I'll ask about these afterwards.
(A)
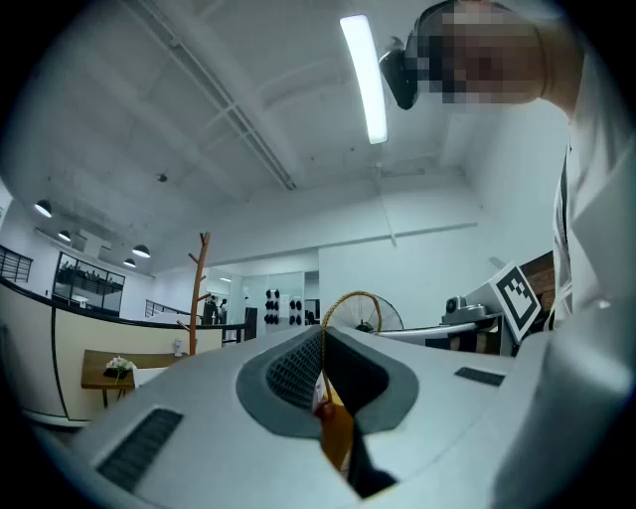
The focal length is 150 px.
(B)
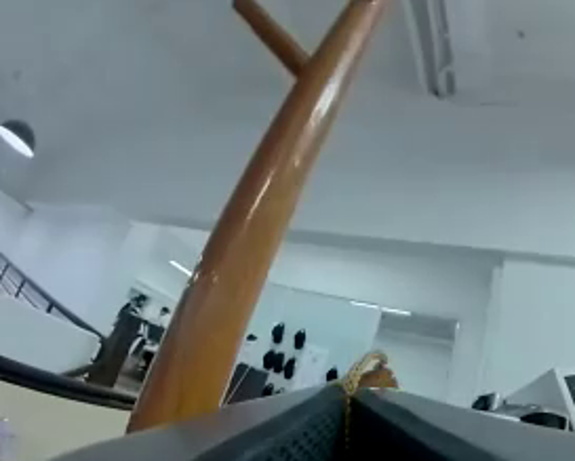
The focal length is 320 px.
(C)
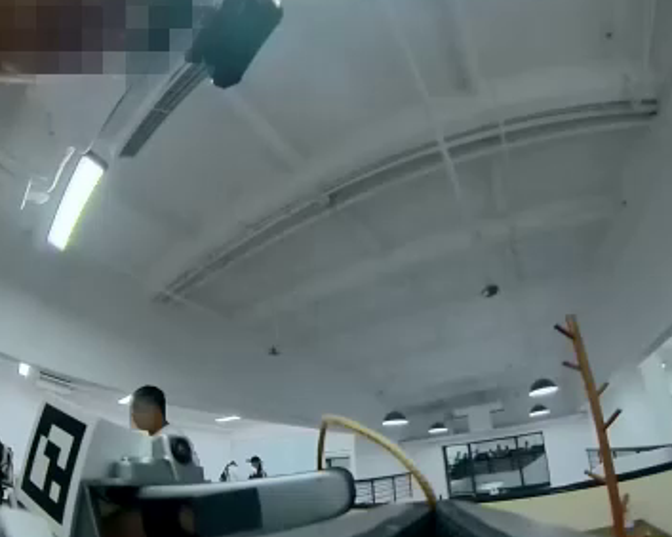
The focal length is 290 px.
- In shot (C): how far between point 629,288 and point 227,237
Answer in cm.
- Looks like 460 centimetres.
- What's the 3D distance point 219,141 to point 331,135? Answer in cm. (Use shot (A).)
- Approximately 182 centimetres.
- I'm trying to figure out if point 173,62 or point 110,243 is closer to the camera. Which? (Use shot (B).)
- The nearer one is point 173,62.
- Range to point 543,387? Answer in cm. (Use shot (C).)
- The camera is 376 centimetres from point 543,387.
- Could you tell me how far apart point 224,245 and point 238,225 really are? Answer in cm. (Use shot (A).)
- It's about 55 centimetres.
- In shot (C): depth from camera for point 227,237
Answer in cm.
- 314 centimetres or so.
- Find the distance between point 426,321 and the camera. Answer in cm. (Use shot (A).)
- It's about 147 centimetres away.
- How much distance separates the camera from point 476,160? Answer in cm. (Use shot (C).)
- Approximately 242 centimetres.
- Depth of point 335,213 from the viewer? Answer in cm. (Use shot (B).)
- It's 204 centimetres away.
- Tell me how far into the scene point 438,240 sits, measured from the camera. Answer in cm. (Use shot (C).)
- Approximately 324 centimetres.
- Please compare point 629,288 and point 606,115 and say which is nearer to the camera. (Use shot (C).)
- Point 606,115 sits closer.
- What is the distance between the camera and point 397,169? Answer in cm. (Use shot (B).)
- It's 197 centimetres away.
